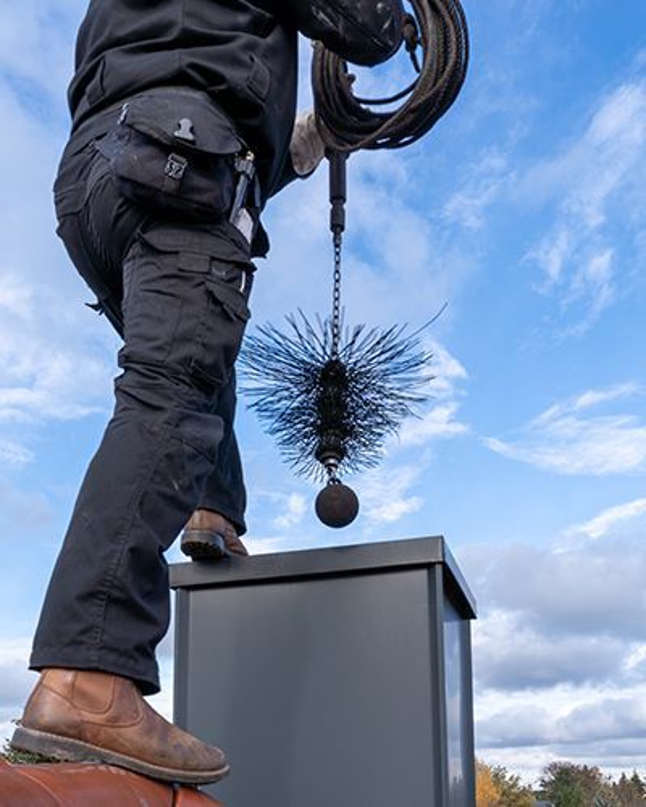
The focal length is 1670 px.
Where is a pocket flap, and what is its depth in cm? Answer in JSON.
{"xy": [183, 121], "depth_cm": 253.6}
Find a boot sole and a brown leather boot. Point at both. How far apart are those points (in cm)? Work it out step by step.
Boot sole: pixel (105, 757), depth ≈ 231.8 cm
Brown leather boot: pixel (112, 728), depth ≈ 233.4 cm
Difference across the image ≈ 3.8 cm
Depth difference = 233.4 − 231.8 = 1.6 cm
Straight-line distance = √(difference across the image² + depth difference²) = √(3.8² + 1.6²) = 4.1 cm
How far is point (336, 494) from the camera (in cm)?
334.8
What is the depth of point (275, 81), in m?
2.77
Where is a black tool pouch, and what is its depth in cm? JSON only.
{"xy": [175, 154], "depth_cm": 254.0}
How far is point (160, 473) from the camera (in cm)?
245.4
